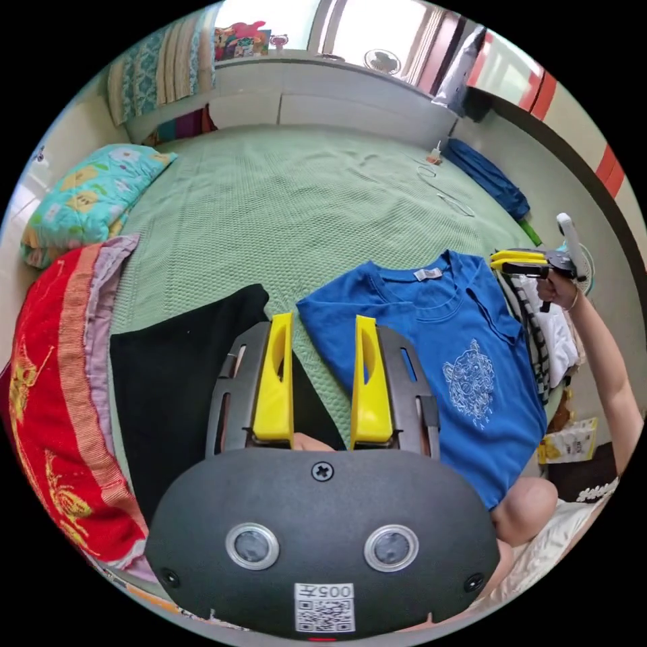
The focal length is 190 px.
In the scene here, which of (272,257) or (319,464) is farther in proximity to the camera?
(272,257)

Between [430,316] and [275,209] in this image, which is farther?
[275,209]

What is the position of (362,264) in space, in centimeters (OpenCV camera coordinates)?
(6.5, -11.5, 32.4)

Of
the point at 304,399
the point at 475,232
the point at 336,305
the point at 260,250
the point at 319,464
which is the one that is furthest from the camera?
the point at 475,232

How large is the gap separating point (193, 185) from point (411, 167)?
103.6cm

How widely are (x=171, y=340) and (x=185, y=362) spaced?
0.150 feet

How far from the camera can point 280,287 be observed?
0.310 m

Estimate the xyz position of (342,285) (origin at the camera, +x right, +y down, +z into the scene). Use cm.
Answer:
(2.7, -7.1, 30.5)

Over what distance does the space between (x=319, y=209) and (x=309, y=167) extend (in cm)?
29.0

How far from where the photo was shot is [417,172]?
0.716 m

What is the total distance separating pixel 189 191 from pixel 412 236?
0.675 meters

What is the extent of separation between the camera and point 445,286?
1.195 feet

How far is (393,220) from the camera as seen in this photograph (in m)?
0.437

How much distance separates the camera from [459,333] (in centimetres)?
33.1

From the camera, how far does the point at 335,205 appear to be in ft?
1.370

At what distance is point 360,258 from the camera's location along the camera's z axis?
353mm

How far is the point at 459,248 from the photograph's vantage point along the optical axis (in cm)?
45.3

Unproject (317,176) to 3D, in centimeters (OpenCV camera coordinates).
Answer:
(-2.8, -47.5, 48.0)

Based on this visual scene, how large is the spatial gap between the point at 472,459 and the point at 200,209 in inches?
32.82

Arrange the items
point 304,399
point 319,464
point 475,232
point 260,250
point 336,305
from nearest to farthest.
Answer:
point 319,464, point 304,399, point 336,305, point 260,250, point 475,232

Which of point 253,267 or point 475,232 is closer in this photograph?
point 253,267

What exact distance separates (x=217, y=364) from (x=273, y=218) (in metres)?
0.337

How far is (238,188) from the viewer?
42.0 cm
